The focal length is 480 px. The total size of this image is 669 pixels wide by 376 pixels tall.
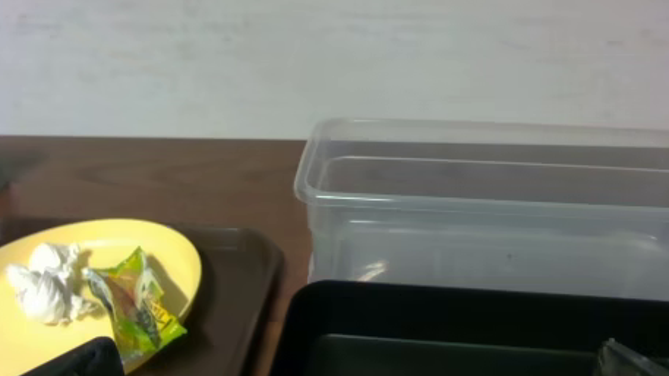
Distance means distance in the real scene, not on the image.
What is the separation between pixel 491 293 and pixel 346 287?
0.094m

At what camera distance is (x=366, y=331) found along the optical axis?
321 millimetres

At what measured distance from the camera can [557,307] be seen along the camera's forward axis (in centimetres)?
29.6

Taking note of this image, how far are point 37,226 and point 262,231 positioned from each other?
0.680 ft

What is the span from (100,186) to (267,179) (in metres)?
0.180

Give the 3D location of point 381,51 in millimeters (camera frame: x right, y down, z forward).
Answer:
(57, -162, 573)

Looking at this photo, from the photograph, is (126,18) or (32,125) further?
(32,125)

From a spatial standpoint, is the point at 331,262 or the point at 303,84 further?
the point at 303,84

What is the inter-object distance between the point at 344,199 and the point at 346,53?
33.7cm

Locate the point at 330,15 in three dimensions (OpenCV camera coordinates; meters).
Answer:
(-0.004, -0.200, 0.559)

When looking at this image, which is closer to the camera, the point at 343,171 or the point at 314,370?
the point at 314,370

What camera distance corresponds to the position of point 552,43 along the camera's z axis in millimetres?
554

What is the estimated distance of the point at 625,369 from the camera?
3.20 inches

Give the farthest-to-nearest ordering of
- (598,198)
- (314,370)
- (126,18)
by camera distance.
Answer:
(126,18)
(598,198)
(314,370)

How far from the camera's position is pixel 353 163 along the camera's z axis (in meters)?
0.405

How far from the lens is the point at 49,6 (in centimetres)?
57.7

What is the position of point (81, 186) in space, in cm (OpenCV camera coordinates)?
(-27.5, -0.1, 52.5)

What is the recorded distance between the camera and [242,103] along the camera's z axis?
2.020ft

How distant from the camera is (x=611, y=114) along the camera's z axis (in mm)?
588

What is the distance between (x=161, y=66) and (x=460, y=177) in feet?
1.320

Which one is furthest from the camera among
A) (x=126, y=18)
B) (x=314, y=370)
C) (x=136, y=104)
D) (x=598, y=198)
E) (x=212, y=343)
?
(x=136, y=104)

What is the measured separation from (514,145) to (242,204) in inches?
10.51

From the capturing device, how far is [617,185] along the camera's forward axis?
1.299 ft
